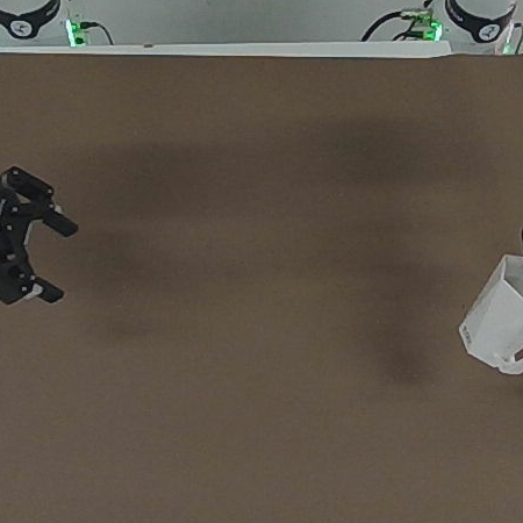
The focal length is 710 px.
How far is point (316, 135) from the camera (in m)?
1.144
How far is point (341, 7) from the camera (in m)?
1.955
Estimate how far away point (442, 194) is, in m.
1.082
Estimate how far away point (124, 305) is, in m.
0.964
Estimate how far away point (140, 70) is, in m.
1.221
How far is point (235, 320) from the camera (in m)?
0.954
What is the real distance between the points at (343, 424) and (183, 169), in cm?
44.8
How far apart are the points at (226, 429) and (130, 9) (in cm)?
135.8
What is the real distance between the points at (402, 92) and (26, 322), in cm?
70.2
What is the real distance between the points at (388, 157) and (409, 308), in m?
0.263
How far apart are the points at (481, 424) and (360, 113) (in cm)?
52.0
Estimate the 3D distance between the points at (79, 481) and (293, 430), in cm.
25.8
